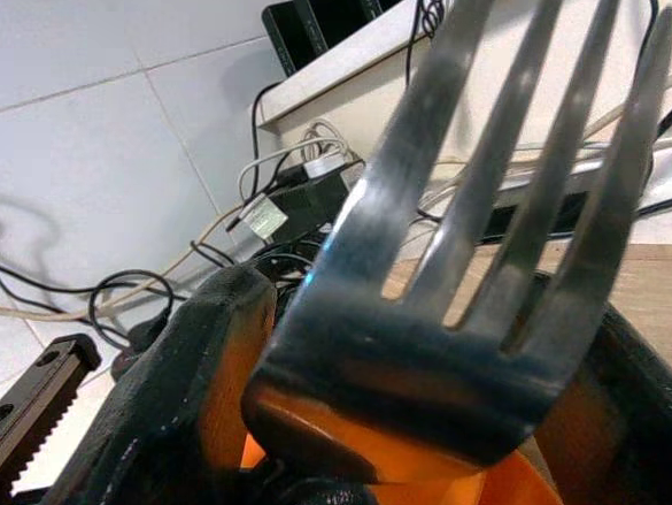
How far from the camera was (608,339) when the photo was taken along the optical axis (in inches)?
2.71

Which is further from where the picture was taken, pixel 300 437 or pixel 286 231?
pixel 286 231

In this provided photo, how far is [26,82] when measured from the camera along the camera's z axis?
0.581 metres

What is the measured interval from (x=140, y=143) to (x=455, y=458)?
0.688 m

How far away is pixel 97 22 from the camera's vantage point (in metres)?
0.627

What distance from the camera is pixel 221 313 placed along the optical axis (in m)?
0.074

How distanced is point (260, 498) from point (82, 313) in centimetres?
61.5

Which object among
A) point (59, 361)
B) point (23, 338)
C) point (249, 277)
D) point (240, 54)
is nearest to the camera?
point (249, 277)

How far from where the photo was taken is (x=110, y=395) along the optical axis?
6.4 centimetres

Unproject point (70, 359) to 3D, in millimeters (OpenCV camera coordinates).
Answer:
(-79, 32, 137)

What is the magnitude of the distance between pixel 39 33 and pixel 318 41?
359 millimetres

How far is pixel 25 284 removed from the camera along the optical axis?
574mm

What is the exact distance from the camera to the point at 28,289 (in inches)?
22.66

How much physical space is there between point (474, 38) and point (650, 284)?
274 mm

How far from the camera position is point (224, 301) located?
0.254ft

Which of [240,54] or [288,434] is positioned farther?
[240,54]

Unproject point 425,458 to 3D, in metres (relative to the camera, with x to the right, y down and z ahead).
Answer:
(0.012, 0.028, 0.063)

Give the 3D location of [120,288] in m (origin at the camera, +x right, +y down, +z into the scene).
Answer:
(-0.295, 0.048, 0.632)

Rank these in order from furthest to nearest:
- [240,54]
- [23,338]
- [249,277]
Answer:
[240,54], [23,338], [249,277]

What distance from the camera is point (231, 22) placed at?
733 millimetres

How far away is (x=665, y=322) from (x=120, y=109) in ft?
2.197

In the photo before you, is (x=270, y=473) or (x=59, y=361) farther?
(x=59, y=361)

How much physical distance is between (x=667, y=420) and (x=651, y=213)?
35.6 cm
